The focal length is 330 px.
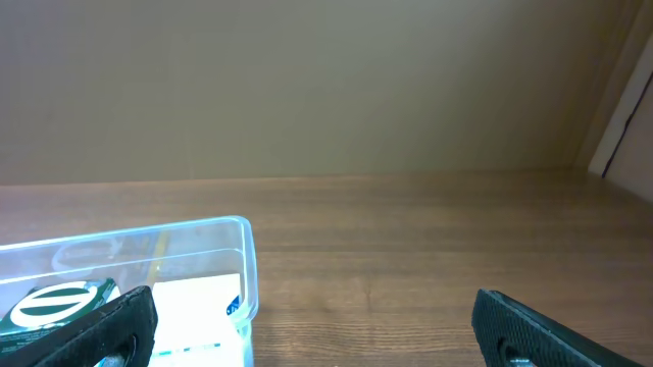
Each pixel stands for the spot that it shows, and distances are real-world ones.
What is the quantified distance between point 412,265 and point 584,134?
1.589ft

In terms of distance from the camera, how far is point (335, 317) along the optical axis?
1.074 feet

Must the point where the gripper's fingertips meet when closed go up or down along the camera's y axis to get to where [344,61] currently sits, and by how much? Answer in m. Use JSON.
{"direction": "up", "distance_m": 0.235}

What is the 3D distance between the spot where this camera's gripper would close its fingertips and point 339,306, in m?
0.262

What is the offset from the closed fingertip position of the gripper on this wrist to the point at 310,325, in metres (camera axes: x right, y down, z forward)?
(-0.012, 0.104, 0.224)

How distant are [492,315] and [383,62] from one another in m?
0.523

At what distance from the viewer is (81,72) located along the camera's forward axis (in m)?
0.543

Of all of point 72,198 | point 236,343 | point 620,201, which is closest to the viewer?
point 236,343

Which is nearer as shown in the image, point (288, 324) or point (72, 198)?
point (288, 324)

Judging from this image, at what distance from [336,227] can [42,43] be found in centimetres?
54.9

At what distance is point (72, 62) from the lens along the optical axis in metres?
0.536

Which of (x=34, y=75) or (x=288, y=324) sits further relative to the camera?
(x=34, y=75)

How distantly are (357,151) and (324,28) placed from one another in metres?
0.219

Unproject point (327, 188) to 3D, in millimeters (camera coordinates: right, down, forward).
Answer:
(7, 10, 591)

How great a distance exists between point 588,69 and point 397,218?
1.420 feet

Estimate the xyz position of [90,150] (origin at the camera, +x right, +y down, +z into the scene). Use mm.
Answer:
(-427, -59, 602)

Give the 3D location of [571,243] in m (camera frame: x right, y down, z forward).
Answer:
(0.327, 0.080, 0.431)

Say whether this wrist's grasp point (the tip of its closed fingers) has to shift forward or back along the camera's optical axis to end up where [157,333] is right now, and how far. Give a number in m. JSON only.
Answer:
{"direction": "forward", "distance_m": 0.166}

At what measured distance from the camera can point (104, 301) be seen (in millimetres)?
273

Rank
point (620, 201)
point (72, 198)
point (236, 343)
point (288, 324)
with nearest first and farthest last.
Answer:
point (236, 343) → point (288, 324) → point (620, 201) → point (72, 198)

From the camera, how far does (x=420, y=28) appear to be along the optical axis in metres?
0.528

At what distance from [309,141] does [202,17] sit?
0.861ft

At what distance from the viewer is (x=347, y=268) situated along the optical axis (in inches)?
15.52

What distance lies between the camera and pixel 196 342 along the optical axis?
252 mm

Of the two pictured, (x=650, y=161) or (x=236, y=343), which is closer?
(x=236, y=343)

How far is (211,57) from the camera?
0.540 m

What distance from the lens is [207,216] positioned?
508 mm
